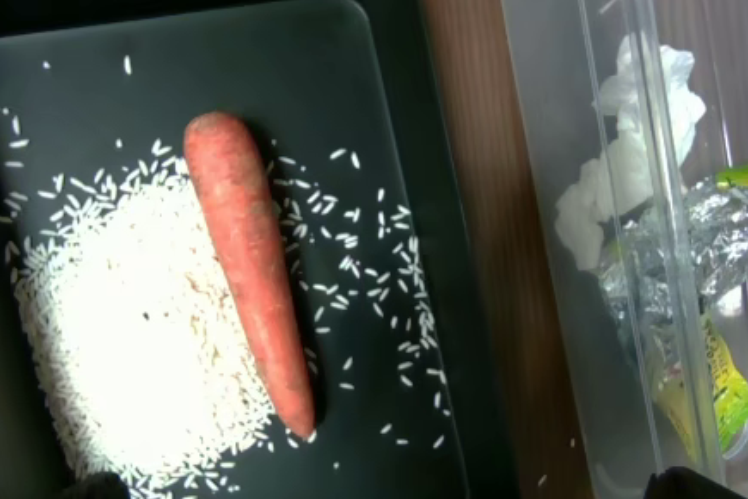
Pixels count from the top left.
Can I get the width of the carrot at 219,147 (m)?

0.023 metres.

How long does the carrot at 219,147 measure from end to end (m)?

0.137 metres.

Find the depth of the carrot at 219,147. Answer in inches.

8.5 inches.

